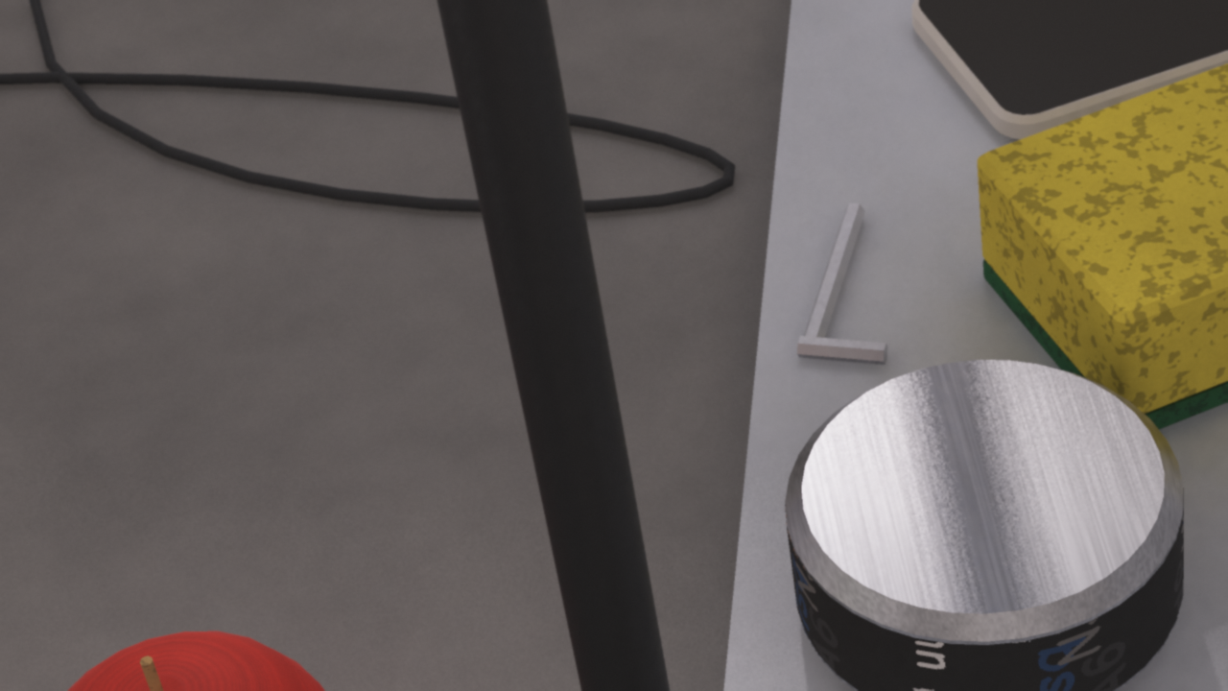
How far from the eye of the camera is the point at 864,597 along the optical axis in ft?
1.91

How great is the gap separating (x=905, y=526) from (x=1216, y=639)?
0.07 metres

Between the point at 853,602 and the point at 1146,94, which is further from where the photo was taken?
the point at 1146,94

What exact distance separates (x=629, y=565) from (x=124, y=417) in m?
0.30

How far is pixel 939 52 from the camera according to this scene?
2.518 feet

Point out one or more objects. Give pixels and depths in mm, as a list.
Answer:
- can [987, 534]: 588 mm

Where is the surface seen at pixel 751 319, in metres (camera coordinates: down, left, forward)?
(-0.007, -0.035, 0.720)

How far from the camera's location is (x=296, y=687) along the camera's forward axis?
0.57m

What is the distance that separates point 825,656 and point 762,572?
3.7 cm

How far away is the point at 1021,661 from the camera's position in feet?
1.89

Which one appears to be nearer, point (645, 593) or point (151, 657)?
point (645, 593)

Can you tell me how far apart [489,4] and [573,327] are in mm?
60

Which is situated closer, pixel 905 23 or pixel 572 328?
pixel 572 328

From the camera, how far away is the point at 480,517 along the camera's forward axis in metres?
0.68

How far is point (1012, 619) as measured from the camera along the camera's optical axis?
0.57m

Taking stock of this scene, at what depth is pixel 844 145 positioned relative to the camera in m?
0.75

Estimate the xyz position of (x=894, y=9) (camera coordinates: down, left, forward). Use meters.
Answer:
(-0.095, -0.079, 0.794)

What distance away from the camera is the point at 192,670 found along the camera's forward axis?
567mm
